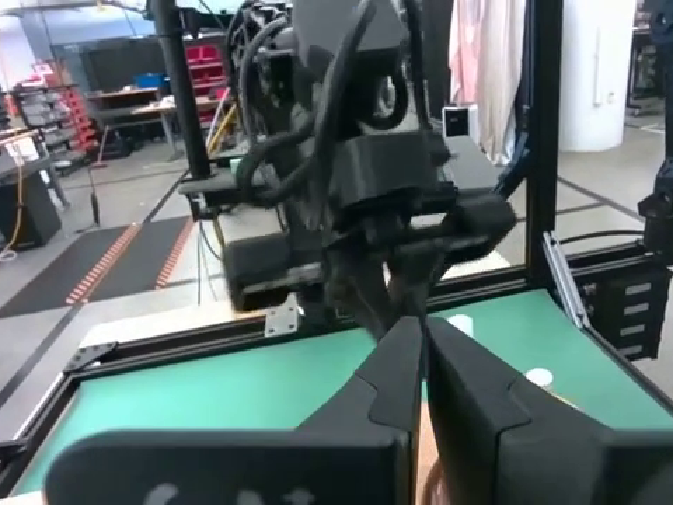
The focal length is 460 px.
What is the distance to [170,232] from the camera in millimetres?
3852

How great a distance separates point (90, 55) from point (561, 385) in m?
5.70

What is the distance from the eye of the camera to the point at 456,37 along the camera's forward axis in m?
3.78

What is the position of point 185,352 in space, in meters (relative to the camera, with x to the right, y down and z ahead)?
(-0.226, 0.152, 0.712)

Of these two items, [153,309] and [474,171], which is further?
[153,309]

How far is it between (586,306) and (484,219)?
56.4 cm

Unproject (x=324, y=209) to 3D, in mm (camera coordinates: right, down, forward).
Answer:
(-6, -26, 275)

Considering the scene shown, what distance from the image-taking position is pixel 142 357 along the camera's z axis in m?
0.73

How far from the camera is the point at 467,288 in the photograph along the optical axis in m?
0.73

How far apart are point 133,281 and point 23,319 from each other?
62.5cm

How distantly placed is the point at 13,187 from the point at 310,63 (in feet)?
14.33

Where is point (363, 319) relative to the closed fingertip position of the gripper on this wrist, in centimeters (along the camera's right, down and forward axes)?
(-0.4, 1.9, 16.0)

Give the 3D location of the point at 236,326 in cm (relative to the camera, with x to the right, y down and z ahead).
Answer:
(-16.0, 12.0, 75.6)

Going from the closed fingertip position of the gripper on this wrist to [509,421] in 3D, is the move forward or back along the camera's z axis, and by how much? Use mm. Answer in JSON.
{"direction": "back", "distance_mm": 50}

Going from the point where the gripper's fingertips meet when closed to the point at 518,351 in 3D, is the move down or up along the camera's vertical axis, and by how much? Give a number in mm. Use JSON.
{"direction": "down", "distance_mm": 113}

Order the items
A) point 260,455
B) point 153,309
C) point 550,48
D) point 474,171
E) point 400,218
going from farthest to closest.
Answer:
point 153,309 → point 474,171 → point 550,48 → point 400,218 → point 260,455

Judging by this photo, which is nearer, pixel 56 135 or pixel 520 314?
pixel 520 314

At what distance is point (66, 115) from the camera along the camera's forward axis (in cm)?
476.4

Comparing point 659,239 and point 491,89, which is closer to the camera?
point 659,239

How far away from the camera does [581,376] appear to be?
20.81 inches

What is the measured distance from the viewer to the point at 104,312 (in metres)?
2.77

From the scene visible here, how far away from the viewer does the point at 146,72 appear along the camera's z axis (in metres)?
5.11

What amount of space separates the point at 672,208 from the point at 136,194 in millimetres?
4925

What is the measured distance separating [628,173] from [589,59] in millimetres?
1013

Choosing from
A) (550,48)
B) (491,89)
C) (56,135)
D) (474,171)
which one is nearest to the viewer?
(550,48)

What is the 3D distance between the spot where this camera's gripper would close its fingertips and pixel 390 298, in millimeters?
167

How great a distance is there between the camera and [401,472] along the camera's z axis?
36 millimetres
